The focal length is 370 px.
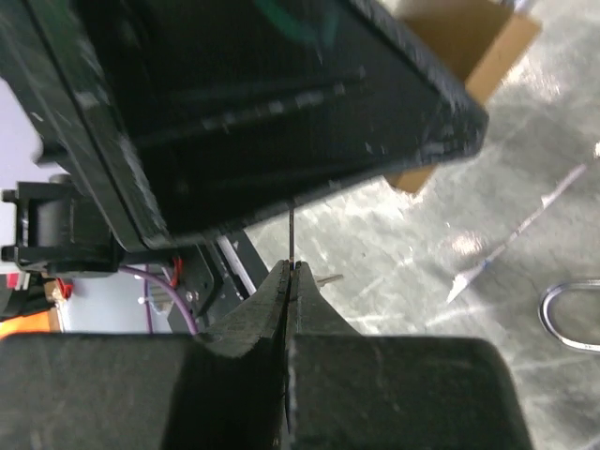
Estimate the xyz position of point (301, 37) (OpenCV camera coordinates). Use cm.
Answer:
(-0.1, -3.4, 6.7)

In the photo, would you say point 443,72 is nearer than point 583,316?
Yes

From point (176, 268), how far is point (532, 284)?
334 millimetres

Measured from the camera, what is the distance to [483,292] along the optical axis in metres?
0.185

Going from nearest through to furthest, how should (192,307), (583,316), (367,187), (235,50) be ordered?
(235,50), (583,316), (367,187), (192,307)

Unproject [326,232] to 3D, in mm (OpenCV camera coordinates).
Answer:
(14, 7, 262)

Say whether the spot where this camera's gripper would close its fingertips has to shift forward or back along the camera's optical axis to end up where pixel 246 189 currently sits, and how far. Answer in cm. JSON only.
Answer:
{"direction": "back", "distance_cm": 6.7}

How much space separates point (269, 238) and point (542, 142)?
0.668 feet

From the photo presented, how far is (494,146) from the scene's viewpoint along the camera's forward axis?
18.4 cm

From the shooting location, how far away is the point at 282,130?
78 millimetres

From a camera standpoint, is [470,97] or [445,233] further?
[445,233]

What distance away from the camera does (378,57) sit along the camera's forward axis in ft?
0.240

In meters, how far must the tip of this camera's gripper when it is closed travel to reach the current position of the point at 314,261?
0.121

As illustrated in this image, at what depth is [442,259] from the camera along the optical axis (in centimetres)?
20.1

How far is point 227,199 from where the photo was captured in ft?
0.262

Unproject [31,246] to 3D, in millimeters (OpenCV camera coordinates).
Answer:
(-218, 18, 289)

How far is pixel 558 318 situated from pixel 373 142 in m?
0.136

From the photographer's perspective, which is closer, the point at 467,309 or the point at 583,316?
the point at 583,316

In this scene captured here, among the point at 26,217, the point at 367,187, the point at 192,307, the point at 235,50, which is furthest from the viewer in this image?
the point at 192,307

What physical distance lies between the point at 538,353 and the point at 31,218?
356mm

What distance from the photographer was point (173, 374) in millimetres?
32

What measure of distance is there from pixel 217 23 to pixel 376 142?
42mm

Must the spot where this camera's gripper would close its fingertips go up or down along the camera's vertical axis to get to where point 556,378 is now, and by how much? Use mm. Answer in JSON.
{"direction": "down", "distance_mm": 50}

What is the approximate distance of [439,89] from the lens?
3.13 inches

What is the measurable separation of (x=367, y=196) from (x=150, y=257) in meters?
0.251

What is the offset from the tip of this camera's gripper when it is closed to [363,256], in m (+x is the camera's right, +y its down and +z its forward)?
(0.042, 0.003, 0.089)

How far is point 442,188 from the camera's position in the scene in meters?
0.202
